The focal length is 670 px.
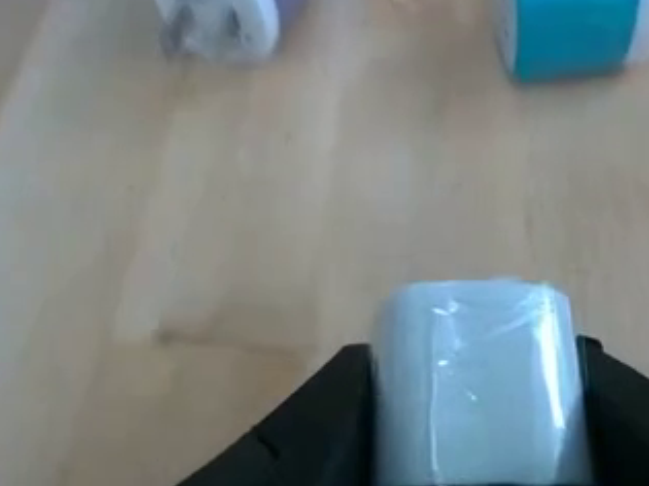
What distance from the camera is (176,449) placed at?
0.133 meters

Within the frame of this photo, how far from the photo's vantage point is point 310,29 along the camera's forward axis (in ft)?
0.621

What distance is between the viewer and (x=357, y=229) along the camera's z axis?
153 millimetres

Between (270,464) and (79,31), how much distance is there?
0.170m

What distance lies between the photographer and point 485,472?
0.078m

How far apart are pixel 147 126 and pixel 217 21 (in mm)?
32

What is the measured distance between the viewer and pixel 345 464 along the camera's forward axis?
75 millimetres

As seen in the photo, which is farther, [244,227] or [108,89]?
[108,89]

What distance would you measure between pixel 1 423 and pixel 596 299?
123 mm

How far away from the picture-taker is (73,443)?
137 mm

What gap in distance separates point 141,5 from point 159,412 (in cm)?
12.4

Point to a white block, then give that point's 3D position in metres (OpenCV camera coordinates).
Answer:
[481,406], at (0.020, 0.020, 0.081)

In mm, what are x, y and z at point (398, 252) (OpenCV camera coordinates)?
(17, 2, 148)

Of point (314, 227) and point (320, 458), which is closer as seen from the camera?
point (320, 458)

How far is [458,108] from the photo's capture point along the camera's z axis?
0.546 feet

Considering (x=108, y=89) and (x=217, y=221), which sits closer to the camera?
(x=217, y=221)

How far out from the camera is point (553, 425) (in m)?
0.080

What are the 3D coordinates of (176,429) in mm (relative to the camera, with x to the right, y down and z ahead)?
(-28, 36, 135)
